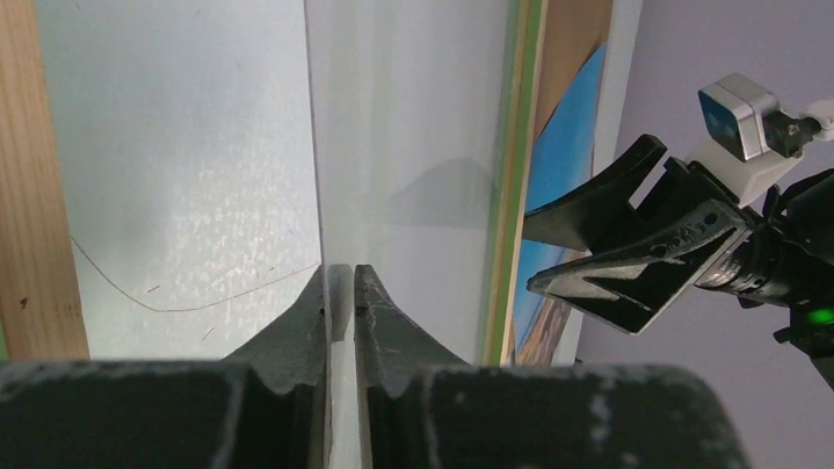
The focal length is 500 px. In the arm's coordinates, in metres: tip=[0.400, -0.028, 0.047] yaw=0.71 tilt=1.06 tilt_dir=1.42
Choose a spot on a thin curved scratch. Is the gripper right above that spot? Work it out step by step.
Thin curved scratch: at (96, 267)
Going straight down, the gripper lands at: (254, 251)
Offset right in the image ≈ -0.055 m
Offset up in the image ≈ 0.011 m, after correcting for the viewing angle (in raw pixels, the point is below the landing spot)
Image right, in the arm's axes = (cos(yaw), sin(yaw)) = (cos(0.71), sin(0.71)) = (0.758, 0.652)
Image up, in the arm's axes = (-sin(yaw), cos(yaw)) = (-0.652, 0.758)
Move = offset right × image right + offset up × image up = -0.055 × (0.758, 0.652) + 0.011 × (-0.652, 0.758) = (-0.049, -0.028) m
New position = tip + move = (0.400, -0.028) + (-0.049, -0.028) = (0.351, -0.056) m
Length of the move = √((-0.049)² + (-0.028)²) = 0.056 m
Lined up (within 0.02 m)? 0.056 ≥ 0.02, so no
